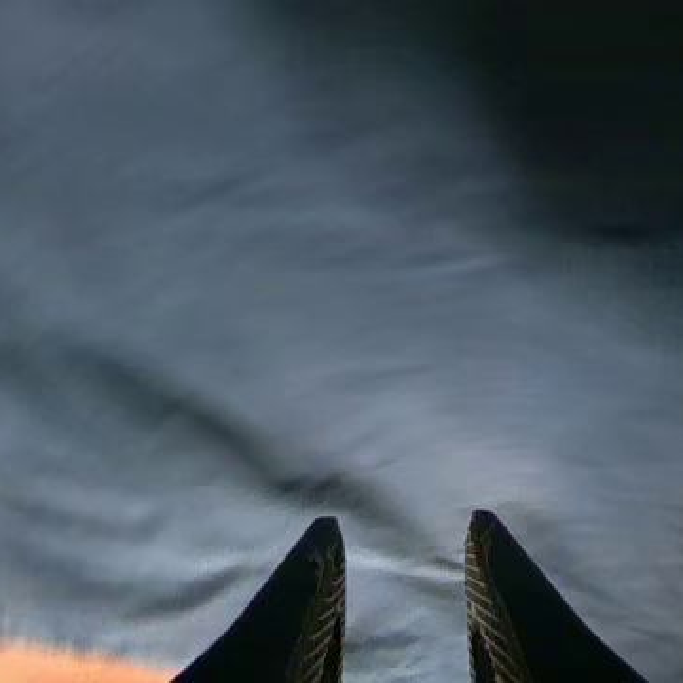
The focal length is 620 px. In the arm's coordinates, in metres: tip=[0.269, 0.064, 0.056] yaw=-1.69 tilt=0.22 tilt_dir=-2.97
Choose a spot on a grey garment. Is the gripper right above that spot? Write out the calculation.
Grey garment: pixel (205, 312)
Spot straight below the gripper: (383, 309)
Error right in the image ≈ -0.043 m
Error up in the image ≈ 0.001 m
Image right, in the arm's axes = (cos(yaw), sin(yaw)) = (cos(-1.69), sin(-1.69)) = (-0.119, -0.993)
Image up, in the arm's axes = (-sin(yaw), cos(yaw)) = (0.993, -0.119)
Move = error right × image right + error up × image up = -0.043 × (-0.119, -0.993) + 0.001 × (0.993, -0.119) = (0.006, 0.043) m
Target = tip + move = (0.269, 0.064) + (0.006, 0.043) = (0.275, 0.107) m
Length of the move = √(0.006² + 0.043²) = 0.043 m
Lined up (within 0.02 m)? 0.043 ≥ 0.02, so no
